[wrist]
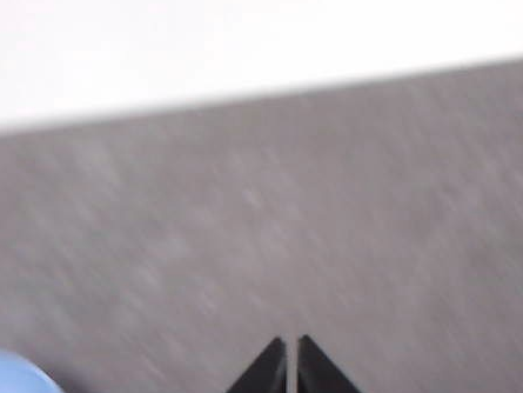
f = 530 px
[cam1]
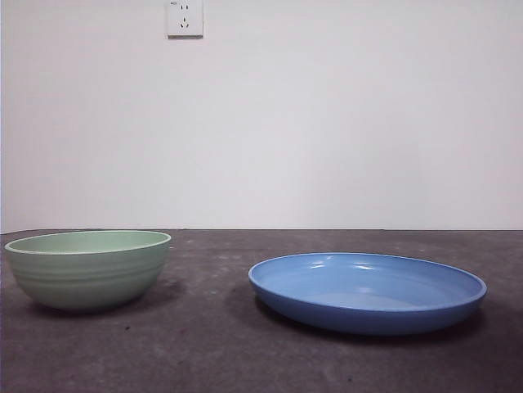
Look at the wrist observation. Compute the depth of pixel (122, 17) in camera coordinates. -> 67.9 centimeters
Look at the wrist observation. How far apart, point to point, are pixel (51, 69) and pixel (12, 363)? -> 49.8 centimeters
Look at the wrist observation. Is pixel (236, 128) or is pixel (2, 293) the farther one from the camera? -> Pixel (236, 128)
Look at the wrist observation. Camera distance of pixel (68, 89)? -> 72.7 centimeters
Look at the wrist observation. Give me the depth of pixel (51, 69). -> 71.5 centimeters
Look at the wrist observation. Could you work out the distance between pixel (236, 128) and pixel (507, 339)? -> 42.1 centimeters
